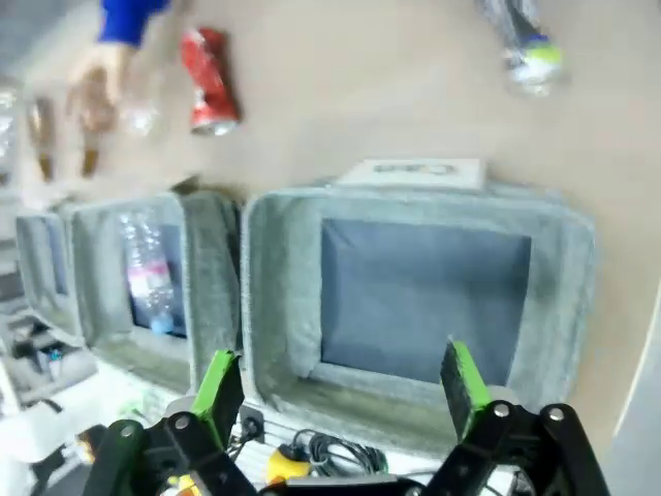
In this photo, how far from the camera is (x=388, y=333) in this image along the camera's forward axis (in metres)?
0.366

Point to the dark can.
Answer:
(521,47)

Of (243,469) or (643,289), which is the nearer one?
(643,289)

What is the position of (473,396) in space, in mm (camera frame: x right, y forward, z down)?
(43, 101, 42)

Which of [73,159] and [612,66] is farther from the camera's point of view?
[73,159]

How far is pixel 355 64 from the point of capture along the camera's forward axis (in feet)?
1.105

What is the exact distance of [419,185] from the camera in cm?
26.4

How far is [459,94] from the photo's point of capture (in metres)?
0.304

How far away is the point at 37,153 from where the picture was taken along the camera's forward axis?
0.637 m

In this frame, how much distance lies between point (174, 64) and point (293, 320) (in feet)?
1.212

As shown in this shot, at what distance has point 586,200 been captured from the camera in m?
0.273

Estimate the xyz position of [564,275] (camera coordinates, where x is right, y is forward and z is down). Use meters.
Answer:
(0.177, 0.247, 0.015)

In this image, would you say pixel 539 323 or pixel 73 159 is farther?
pixel 73 159

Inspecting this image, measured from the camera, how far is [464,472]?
7.2cm

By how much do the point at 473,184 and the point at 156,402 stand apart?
33.01 inches

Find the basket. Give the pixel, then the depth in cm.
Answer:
(270, 310), 37.1 cm

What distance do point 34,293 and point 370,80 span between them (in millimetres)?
812

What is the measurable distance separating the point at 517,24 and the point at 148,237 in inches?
20.07

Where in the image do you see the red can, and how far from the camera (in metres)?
[209,81], 0.364 metres

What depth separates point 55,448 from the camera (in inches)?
24.80
